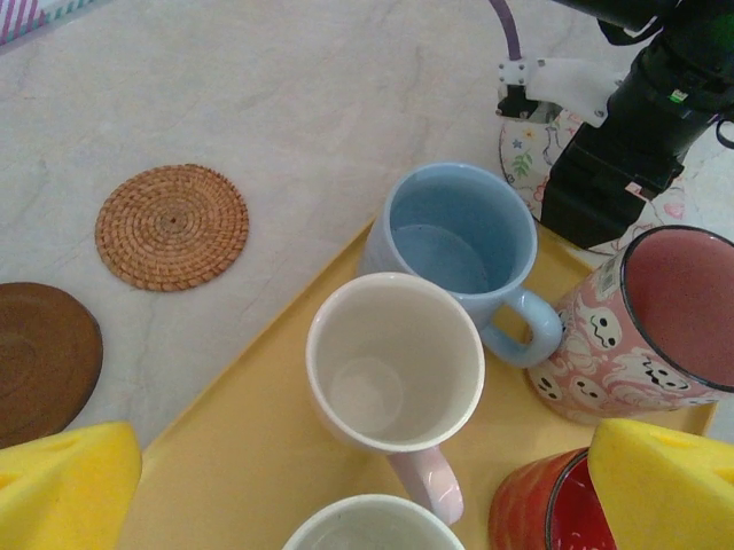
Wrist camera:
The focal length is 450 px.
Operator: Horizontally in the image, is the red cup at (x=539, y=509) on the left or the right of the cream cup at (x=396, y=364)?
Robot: right
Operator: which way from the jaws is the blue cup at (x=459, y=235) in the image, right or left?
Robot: right
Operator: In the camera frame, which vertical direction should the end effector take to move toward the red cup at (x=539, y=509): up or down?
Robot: down
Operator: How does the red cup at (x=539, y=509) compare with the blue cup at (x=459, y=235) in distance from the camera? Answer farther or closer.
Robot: closer
